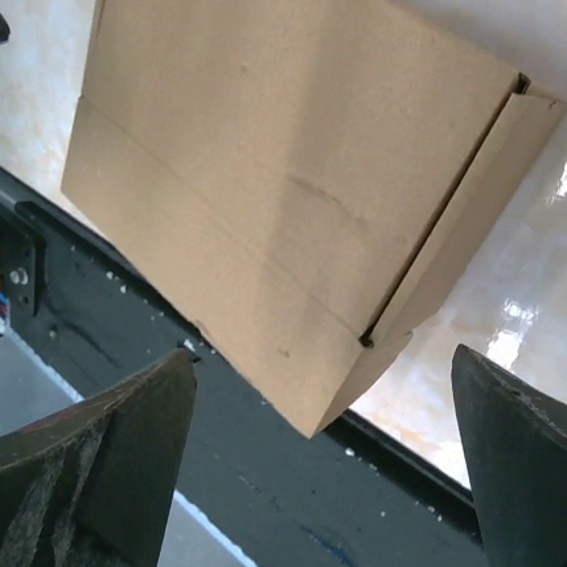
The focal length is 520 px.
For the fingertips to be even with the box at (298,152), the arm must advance 63 millimeters.
